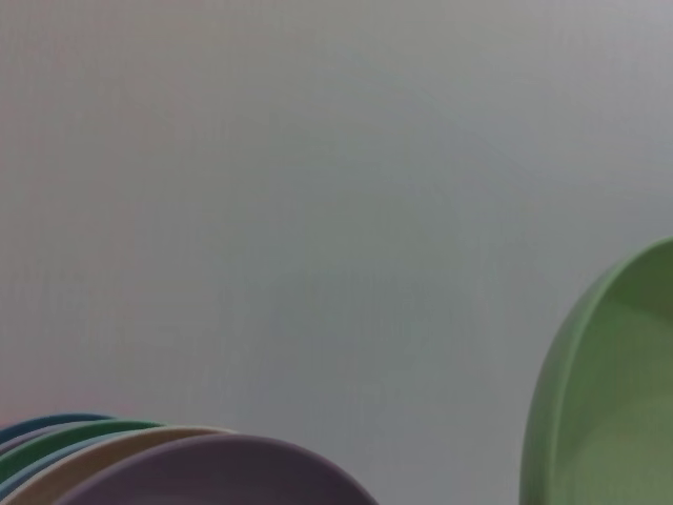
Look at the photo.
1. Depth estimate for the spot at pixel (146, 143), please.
444 millimeters
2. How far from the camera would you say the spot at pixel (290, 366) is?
443 millimeters
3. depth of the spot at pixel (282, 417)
436 millimeters
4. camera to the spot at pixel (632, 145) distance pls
531 millimeters
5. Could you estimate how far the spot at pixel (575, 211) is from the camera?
512 millimeters
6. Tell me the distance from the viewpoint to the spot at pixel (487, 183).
499 millimeters
